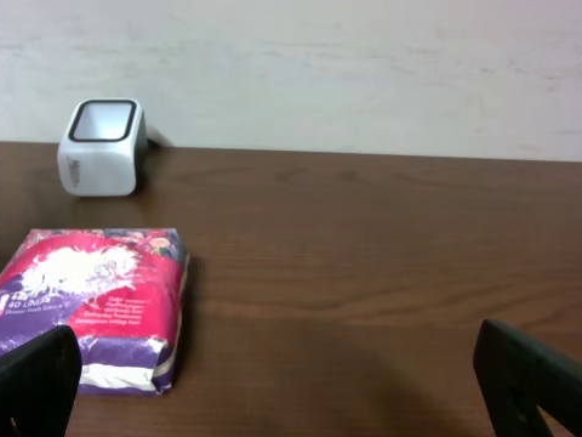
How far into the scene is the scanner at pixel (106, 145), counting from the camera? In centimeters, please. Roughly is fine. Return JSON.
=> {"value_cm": 44}
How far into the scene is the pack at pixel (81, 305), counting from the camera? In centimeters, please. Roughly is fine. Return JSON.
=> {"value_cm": 24}
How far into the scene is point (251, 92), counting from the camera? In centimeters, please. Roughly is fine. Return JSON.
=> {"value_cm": 56}
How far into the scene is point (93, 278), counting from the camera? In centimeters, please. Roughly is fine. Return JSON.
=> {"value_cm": 26}
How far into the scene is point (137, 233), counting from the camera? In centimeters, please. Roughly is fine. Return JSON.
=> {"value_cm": 31}
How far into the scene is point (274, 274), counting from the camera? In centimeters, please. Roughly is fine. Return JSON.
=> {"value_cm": 36}
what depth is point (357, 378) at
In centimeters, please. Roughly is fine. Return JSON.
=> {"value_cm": 28}
